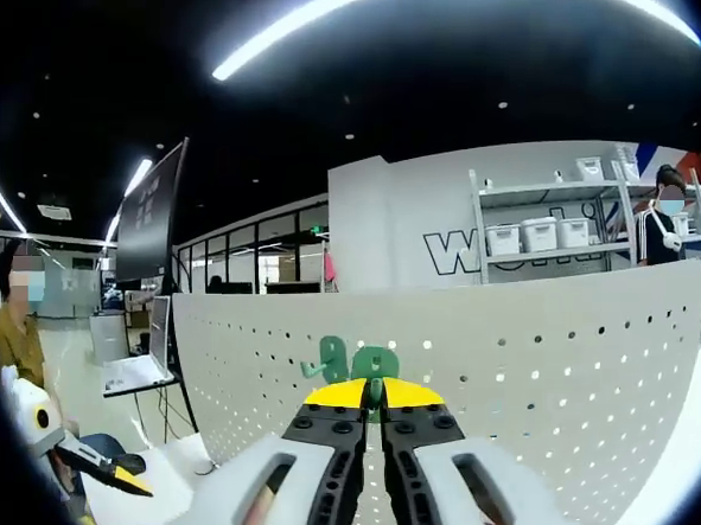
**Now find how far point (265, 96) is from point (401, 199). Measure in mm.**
approx 1849 mm

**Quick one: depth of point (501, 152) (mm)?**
I'd say 2215 mm.

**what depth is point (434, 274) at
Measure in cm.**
The depth is 252.8 cm.

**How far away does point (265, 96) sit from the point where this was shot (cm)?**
It's about 181.8 cm away.

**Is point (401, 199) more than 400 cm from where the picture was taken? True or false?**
false

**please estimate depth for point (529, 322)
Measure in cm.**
About 12.9 cm.

